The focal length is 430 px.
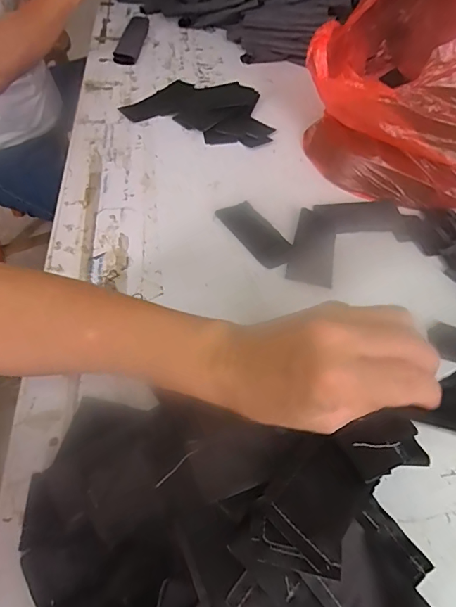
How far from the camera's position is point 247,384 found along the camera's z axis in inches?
8.86

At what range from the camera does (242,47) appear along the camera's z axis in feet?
2.84

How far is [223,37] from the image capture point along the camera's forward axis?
35.31 inches

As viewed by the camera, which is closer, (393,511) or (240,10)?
(393,511)

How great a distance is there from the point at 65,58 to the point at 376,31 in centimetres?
94.5

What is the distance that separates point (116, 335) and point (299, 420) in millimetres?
115

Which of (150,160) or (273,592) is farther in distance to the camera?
(150,160)

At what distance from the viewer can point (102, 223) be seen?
1.766ft

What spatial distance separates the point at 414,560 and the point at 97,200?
511mm

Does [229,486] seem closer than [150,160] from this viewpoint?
Yes

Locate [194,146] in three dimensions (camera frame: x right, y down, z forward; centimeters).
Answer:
(-5.3, -24.7, 65.6)

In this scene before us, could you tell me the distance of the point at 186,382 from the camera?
0.803ft

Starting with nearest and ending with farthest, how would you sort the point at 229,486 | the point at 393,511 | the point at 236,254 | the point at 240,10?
the point at 229,486 → the point at 393,511 → the point at 236,254 → the point at 240,10

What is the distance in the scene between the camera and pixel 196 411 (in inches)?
13.51

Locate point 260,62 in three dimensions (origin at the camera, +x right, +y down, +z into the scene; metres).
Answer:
(0.066, -0.499, 0.852)

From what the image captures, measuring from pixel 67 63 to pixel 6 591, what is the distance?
1.38 metres

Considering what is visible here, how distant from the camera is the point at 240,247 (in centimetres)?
52.3

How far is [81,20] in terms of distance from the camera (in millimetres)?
1182

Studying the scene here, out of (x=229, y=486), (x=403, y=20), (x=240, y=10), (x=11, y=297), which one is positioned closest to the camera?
(x=11, y=297)

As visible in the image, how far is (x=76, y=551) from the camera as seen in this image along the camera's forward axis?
12.18 inches

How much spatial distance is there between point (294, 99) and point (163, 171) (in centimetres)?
32.0

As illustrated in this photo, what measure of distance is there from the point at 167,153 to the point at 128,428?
43.7 centimetres

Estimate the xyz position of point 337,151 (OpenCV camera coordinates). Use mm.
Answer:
(162, -227, 620)
